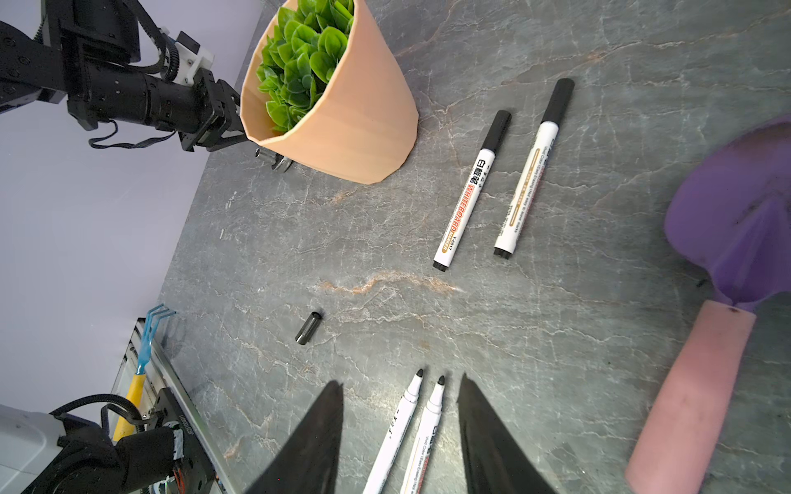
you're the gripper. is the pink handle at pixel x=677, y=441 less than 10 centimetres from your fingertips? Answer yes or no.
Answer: No
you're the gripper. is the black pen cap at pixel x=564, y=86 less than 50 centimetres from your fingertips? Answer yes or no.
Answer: Yes
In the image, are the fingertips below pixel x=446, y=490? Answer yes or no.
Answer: No
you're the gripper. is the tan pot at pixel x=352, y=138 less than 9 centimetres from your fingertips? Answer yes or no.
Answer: No
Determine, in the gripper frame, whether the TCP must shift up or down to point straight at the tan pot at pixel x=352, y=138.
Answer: Up
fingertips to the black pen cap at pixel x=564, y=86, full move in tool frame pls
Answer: 12.9 centimetres to the right, 8.9 centimetres up and 17.5 centimetres forward
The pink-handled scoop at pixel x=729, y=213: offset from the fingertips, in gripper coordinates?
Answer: 17.3 centimetres to the right, 3.3 centimetres up and 7.0 centimetres forward
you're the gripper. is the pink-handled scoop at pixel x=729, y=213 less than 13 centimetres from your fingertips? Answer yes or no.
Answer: No
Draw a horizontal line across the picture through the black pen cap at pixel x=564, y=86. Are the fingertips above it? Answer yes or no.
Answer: No
